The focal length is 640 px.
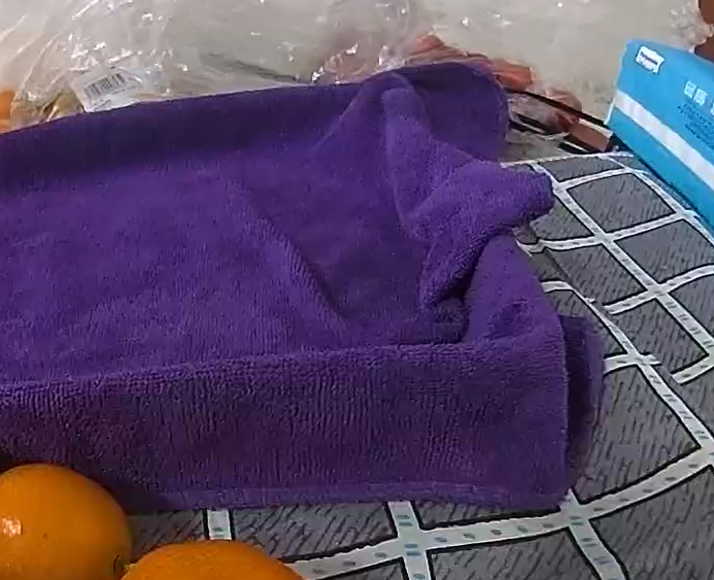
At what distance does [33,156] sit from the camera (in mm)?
280

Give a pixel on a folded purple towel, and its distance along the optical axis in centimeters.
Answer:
[129,305], 20.0 centimeters

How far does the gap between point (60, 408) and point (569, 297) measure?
15.2 cm

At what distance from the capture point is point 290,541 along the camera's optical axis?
131mm

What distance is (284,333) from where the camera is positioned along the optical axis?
0.607ft

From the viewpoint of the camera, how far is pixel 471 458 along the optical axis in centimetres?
13.6

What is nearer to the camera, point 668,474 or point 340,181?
point 668,474

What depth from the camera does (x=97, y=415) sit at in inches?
4.82

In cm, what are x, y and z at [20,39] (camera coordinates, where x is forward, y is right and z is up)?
(34.8, -20.0, 17.6)

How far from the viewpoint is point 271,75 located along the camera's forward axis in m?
0.342

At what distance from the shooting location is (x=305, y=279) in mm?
196

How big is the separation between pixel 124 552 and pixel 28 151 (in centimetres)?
23.6

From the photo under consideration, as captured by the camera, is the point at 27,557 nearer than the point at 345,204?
Yes

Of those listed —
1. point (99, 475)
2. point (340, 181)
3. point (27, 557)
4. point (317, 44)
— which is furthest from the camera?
point (317, 44)

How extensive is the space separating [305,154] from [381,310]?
0.125m

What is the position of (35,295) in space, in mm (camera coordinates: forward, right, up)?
(208, -114, 3)

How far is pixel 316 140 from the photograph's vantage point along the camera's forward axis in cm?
29.3

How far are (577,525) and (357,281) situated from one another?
0.104 meters
